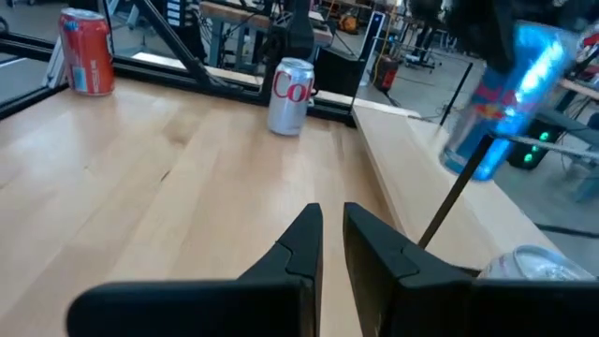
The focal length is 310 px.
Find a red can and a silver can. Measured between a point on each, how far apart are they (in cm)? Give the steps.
Red can: pixel (84, 28), depth: about 45.1 cm
Silver can: pixel (292, 94), depth: about 49.9 cm
Offset in the image plane: about 32.1 cm
Depth offset = 49.9 - 45.1 = 4.8 cm
Total distance = sqrt(offset in the image plane^2 + depth offset^2) = sqrt(32.1^2 + 4.8^2) = 32.5 cm
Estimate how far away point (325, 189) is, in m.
0.428
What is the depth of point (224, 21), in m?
1.792
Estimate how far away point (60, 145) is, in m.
0.383
